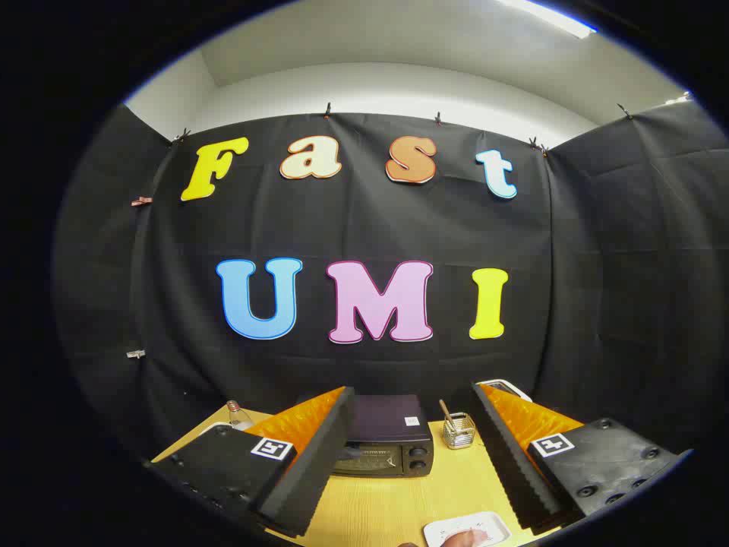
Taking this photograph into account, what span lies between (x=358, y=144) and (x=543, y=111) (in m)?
1.493

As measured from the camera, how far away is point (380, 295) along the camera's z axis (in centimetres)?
80.1

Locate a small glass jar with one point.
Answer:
[459,431]

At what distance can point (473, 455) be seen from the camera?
474 mm

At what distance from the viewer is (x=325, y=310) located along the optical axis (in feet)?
2.600

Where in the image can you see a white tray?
[474, 521]

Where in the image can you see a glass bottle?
(234, 413)

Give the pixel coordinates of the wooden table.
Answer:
[393,504]

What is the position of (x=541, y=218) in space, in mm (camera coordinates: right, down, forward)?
(803, -307, 893)

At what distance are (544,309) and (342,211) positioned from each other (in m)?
0.951

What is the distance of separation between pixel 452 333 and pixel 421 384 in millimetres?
243

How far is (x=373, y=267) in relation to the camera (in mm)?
813

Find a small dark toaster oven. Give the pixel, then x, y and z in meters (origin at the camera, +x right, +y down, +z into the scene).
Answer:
[384,441], at (0.019, 0.425, 0.419)

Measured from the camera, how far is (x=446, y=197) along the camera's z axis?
865 millimetres

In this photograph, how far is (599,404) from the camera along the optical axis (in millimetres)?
566

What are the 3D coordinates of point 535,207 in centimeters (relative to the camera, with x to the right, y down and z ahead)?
(78.0, -37.1, 89.8)

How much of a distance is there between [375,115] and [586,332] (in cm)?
151.4

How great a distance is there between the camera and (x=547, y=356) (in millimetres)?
833

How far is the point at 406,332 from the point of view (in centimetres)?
79.2
